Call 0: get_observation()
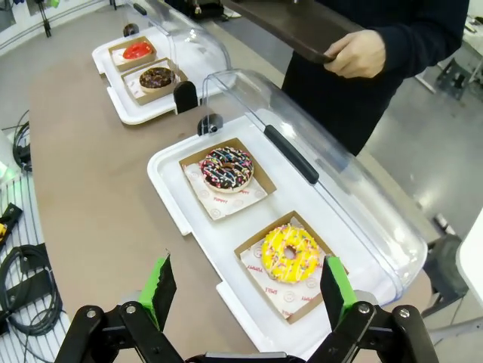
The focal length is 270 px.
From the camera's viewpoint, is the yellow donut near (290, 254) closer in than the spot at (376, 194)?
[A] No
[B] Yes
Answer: [A] No
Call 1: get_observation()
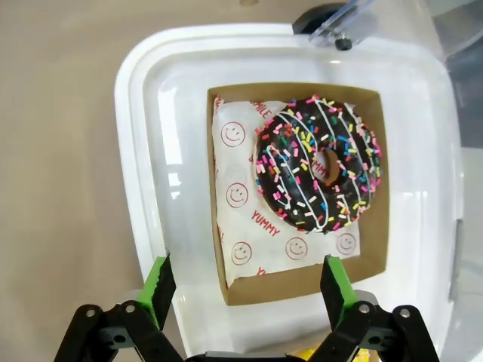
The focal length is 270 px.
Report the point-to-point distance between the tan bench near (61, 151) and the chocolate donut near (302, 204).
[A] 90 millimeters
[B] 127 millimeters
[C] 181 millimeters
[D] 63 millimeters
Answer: [C] 181 millimeters
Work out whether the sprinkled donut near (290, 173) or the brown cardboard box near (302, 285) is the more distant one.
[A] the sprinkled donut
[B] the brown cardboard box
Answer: [B] the brown cardboard box
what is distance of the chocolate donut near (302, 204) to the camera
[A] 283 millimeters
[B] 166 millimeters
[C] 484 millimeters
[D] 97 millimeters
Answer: [B] 166 millimeters
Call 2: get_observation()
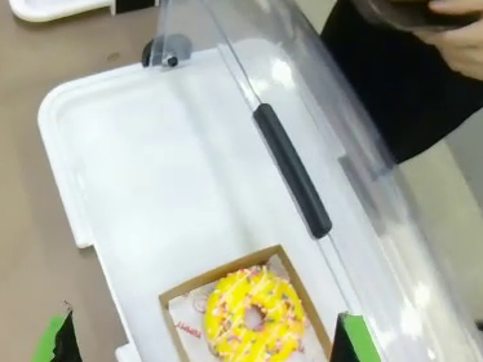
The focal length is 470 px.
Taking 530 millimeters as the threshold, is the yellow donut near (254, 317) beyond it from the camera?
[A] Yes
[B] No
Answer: [B] No
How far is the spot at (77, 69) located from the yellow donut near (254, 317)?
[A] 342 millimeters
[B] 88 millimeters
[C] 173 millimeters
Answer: [A] 342 millimeters
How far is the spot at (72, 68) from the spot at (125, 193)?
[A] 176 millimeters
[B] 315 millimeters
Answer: [A] 176 millimeters
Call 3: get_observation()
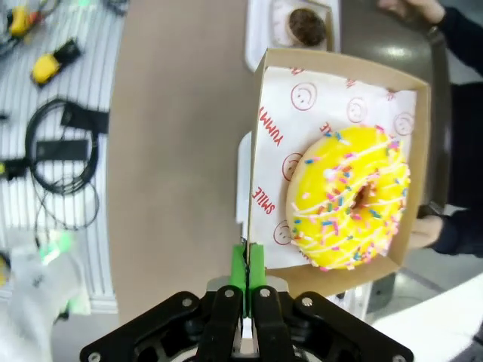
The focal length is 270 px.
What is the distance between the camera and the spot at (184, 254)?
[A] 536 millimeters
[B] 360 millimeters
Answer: [A] 536 millimeters
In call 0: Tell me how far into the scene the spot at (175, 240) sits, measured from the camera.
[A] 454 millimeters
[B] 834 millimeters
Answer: [A] 454 millimeters
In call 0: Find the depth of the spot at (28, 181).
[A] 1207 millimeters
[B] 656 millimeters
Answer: [B] 656 millimeters
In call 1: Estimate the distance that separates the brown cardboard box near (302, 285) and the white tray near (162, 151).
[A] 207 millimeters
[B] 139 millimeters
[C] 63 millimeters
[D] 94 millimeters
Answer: [B] 139 millimeters
